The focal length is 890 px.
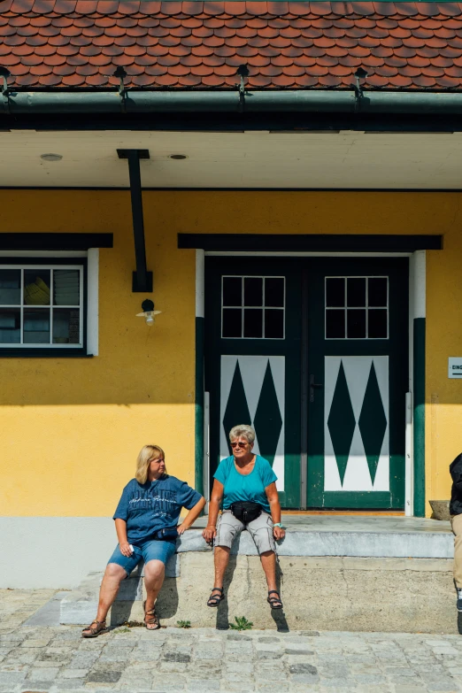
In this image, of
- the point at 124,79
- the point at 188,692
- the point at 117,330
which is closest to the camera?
the point at 188,692

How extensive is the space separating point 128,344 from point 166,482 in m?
1.58

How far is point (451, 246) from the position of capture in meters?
7.96

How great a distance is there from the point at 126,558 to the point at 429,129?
12.4 feet

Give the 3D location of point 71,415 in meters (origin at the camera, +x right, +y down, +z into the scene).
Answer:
(-1.40, 0.61, 7.85)

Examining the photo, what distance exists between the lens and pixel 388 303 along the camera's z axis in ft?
27.2

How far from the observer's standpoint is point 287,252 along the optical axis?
320 inches

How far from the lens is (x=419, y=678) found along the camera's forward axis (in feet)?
17.9

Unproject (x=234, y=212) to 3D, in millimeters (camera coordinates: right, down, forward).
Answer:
(28, -1190, 7961)

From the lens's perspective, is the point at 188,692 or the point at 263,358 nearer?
the point at 188,692

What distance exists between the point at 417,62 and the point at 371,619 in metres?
4.15

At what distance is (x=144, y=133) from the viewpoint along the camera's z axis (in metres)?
6.46

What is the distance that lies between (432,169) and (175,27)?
2366mm

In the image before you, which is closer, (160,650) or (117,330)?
(160,650)

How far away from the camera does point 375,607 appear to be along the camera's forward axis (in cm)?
659

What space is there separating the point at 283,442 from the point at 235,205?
2210 millimetres

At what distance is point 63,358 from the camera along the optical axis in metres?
7.87

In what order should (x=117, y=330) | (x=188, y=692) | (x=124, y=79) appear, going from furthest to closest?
(x=117, y=330) > (x=124, y=79) > (x=188, y=692)

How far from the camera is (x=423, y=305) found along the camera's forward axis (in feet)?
26.1

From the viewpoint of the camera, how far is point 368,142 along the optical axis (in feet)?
22.0

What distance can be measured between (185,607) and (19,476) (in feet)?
6.95

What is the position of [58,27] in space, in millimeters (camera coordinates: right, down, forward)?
(-1344, -2487, 6977)

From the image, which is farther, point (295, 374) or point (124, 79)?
point (295, 374)
